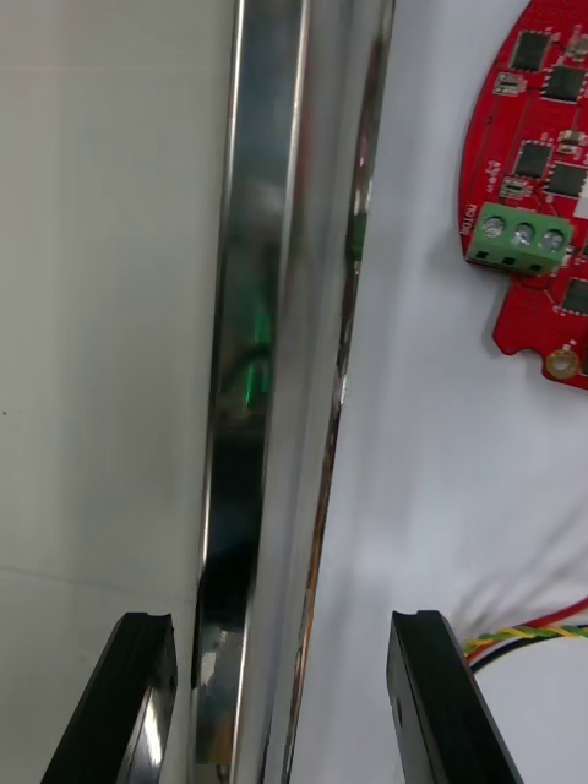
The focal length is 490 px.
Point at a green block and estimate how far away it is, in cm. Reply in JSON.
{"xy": [496, 235], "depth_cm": 8.4}
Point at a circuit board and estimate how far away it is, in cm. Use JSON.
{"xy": [523, 186], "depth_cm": 9.3}
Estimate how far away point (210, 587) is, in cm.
9.1
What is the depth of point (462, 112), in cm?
9.4
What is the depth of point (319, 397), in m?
0.100
